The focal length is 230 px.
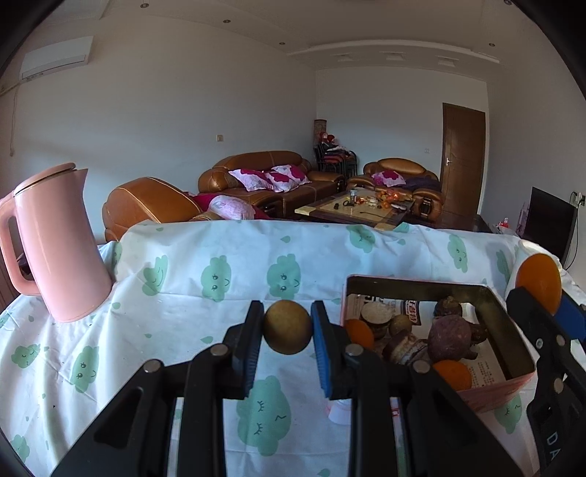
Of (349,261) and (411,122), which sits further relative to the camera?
(411,122)

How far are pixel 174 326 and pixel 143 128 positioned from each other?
2397 millimetres

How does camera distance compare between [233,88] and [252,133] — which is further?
[252,133]

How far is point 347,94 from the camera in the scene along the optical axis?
3.590 metres

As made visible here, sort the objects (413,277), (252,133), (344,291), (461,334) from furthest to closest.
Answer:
(252,133) → (413,277) → (344,291) → (461,334)

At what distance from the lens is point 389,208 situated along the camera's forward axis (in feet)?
5.973

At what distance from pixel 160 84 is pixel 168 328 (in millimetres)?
2648

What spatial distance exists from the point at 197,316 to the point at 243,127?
124.75 inches

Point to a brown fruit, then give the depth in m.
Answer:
(288, 327), 0.103 m

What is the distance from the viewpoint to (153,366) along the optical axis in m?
0.063

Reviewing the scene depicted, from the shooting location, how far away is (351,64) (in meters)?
3.133

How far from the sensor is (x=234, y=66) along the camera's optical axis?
88.87 inches

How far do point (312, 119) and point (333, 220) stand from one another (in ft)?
11.554

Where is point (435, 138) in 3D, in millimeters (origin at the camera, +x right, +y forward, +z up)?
(2725, 3056, 2052)

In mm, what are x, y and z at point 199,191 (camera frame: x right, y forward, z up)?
(-1054, 2495, 715)

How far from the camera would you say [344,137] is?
13.147 ft

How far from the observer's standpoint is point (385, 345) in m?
0.194

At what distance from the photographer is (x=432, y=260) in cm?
28.7
